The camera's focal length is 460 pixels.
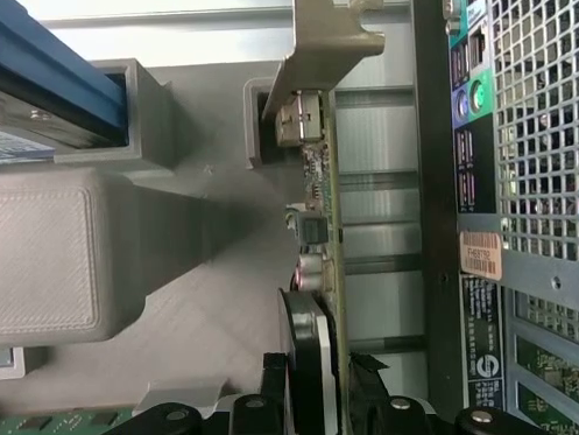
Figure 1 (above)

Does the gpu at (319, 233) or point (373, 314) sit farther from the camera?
I think point (373, 314).
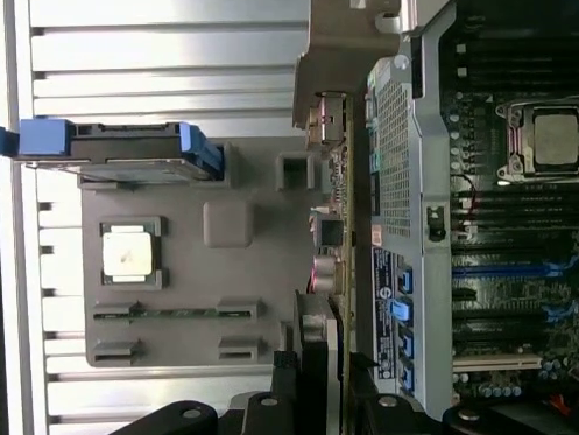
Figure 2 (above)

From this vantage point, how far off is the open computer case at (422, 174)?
About 26 cm.
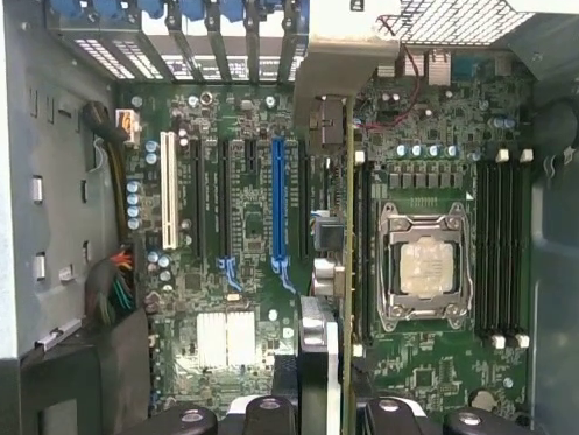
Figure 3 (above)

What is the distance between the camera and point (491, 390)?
Its depth is about 37 cm.
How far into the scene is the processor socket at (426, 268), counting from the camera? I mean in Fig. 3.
The camera is 36 cm from the processor socket at (426, 268).
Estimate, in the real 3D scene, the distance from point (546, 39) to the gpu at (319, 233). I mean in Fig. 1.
I'd say 9 cm.
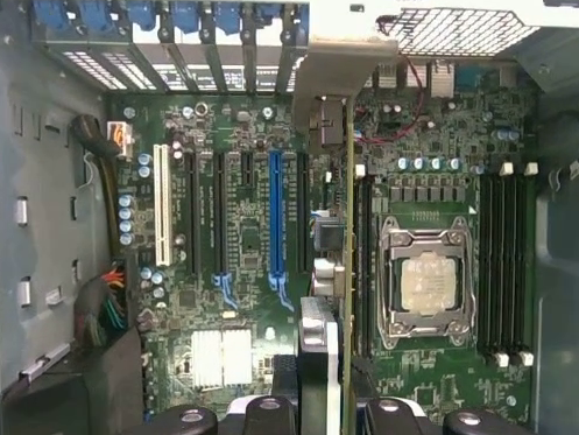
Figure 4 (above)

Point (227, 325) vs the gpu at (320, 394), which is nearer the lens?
The gpu at (320, 394), by the look of it.
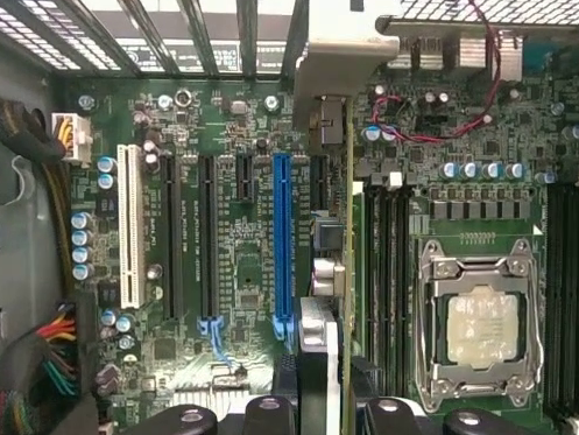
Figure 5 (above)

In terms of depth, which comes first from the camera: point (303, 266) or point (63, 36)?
The nearer one is point (63, 36).
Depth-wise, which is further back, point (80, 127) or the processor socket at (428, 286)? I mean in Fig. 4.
The more distant is the processor socket at (428, 286).
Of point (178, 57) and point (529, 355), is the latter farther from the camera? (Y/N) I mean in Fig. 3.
Y.
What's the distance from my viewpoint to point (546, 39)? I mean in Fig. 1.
Looks like 13 cm.
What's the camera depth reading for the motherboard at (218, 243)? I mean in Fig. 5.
Approximately 26 cm.
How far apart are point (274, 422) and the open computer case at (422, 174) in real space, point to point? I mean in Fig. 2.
The distance is about 19 cm.
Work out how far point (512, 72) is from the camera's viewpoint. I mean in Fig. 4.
It's 33 cm away.
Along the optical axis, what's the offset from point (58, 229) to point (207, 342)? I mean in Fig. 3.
Just about 10 cm.
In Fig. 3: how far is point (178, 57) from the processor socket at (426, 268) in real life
approx 24 cm
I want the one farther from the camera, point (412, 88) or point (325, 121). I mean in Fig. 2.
Point (412, 88) is the farther one.
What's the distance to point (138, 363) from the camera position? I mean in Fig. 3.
It's about 30 cm away.
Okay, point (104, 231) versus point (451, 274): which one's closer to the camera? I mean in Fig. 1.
Point (104, 231) is closer to the camera.
